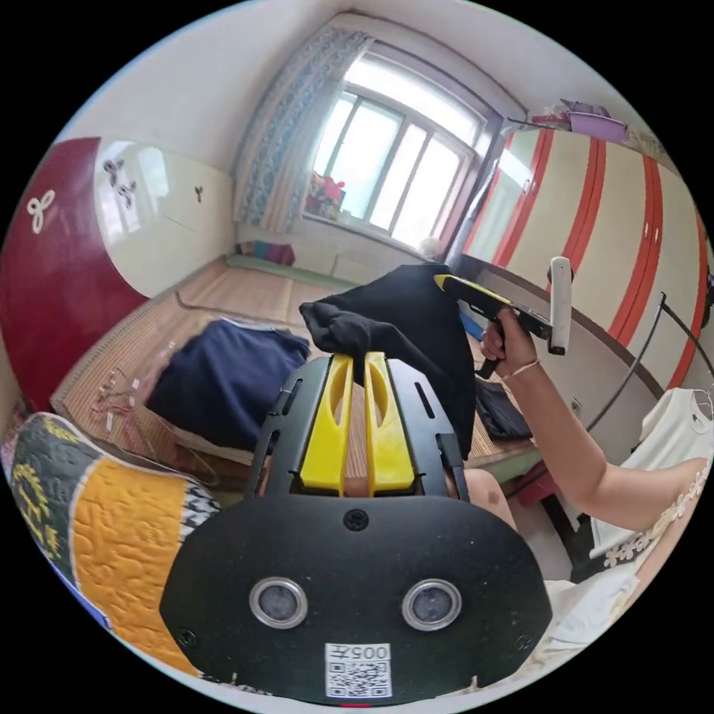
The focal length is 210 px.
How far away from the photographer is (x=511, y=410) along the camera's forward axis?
37.86 inches

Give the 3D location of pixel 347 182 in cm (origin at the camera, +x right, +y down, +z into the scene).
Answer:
(-12.8, -187.3, 171.5)

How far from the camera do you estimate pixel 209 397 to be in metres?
0.316

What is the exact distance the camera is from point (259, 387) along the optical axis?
0.392 meters

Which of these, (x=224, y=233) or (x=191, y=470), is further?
(x=224, y=233)

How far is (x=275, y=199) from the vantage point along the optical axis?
54.01 inches

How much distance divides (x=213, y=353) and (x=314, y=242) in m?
1.809

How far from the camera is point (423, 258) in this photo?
208.7cm

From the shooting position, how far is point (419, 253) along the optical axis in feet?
6.797

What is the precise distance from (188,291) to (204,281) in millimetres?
197

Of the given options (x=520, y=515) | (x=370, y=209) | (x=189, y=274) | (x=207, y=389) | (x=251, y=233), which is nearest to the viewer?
(x=207, y=389)

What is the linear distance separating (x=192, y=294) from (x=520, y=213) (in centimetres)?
232.3

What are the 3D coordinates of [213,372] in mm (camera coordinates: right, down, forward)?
(-273, 21, 335)

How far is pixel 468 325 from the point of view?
2039mm

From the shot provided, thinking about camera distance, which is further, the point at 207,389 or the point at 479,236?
the point at 479,236

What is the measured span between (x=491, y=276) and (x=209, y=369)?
8.652ft

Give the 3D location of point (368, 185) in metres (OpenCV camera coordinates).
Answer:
(0.093, -1.890, 1.778)

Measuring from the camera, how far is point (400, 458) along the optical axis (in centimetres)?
6.9

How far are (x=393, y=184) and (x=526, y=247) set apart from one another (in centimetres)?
159.0

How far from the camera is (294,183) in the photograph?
1.322 metres

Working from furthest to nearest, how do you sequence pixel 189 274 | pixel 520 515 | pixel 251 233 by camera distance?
pixel 251 233
pixel 520 515
pixel 189 274

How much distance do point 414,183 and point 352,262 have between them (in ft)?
4.224

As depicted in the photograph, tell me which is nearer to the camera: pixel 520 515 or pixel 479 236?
pixel 520 515
